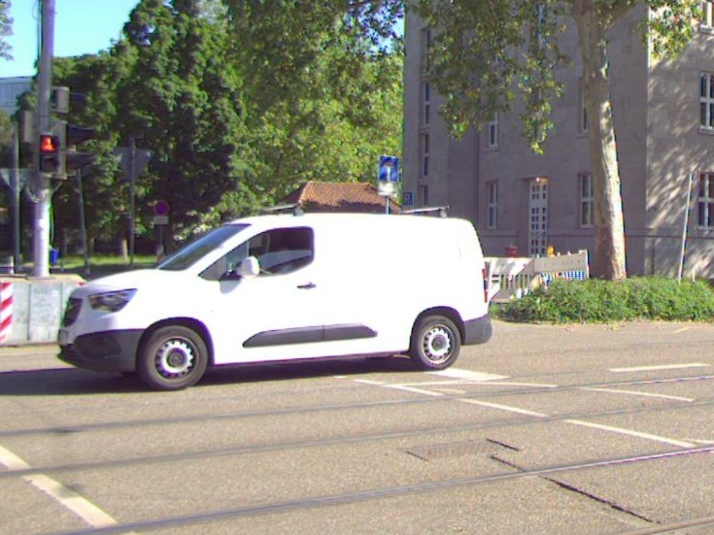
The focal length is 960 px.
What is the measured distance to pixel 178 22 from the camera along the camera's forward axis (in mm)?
51248

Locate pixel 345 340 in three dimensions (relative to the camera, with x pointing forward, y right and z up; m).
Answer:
(11.01, -0.09, -0.78)

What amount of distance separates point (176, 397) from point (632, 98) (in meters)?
26.0

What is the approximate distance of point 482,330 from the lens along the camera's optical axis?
38.3 feet

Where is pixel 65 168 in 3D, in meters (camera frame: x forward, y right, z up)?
(15.59, -4.23, 1.45)

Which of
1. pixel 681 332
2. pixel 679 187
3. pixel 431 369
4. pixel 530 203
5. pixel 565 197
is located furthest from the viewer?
pixel 530 203

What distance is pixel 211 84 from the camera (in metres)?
52.7

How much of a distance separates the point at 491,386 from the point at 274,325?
7.98 feet

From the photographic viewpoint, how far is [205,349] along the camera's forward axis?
1045cm

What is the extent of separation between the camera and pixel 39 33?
15295 millimetres

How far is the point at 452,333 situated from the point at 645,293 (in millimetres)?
9403

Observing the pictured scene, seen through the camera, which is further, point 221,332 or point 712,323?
point 712,323

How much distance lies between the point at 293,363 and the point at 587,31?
435 inches

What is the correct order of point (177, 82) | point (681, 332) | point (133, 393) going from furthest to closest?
point (177, 82), point (681, 332), point (133, 393)

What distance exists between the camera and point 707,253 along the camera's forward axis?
108 feet

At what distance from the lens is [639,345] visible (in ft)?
45.1

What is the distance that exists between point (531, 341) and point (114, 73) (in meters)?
46.2

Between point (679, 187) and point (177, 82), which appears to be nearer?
point (679, 187)

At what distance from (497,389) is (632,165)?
24412 millimetres

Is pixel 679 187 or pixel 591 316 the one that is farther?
pixel 679 187

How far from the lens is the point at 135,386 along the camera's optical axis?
10.4 m

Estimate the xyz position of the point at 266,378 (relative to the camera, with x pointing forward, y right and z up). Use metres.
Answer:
(10.80, -0.92, -1.14)

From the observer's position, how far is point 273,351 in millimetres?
10665
